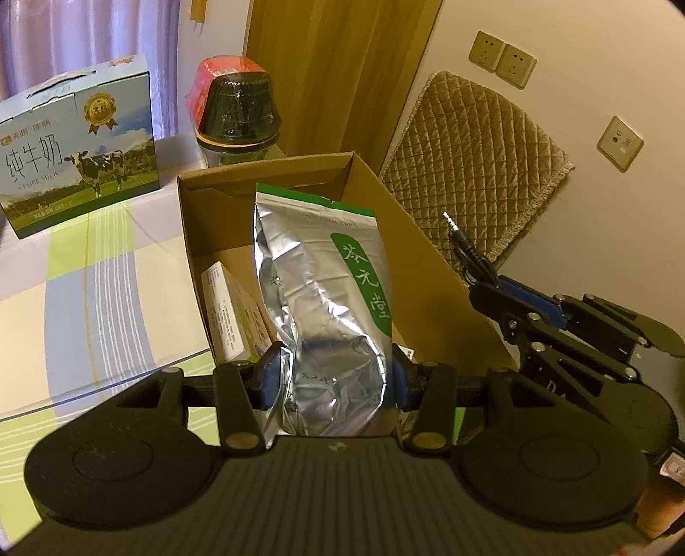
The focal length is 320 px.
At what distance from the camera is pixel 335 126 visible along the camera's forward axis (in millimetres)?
778

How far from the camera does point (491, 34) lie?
53.6cm

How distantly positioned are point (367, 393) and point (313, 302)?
0.139 feet

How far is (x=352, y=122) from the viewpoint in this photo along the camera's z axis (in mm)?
801

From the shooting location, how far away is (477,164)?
0.665 metres

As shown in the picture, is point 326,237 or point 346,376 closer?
point 346,376

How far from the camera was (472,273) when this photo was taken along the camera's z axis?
0.623 ft

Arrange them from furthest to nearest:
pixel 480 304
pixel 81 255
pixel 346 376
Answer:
pixel 81 255 → pixel 480 304 → pixel 346 376

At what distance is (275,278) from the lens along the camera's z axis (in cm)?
14.0

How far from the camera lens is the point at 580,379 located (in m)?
0.103

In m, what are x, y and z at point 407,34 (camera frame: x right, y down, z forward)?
(0.179, -0.605, 0.636)

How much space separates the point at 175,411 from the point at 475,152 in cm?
76.3

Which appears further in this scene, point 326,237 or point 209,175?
point 209,175

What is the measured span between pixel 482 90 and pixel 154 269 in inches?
29.19

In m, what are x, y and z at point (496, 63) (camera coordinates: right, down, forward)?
(0.376, -0.494, 0.565)

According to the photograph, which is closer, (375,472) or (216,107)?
(375,472)

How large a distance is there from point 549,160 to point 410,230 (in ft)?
1.481

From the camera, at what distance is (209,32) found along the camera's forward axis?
603 mm

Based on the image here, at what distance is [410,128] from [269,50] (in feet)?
1.393

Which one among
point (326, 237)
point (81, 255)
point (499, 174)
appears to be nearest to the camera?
point (326, 237)

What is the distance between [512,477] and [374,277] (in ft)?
0.366

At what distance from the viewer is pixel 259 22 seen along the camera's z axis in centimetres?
44.9

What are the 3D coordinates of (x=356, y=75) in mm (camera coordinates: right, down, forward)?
(47, -481, 674)
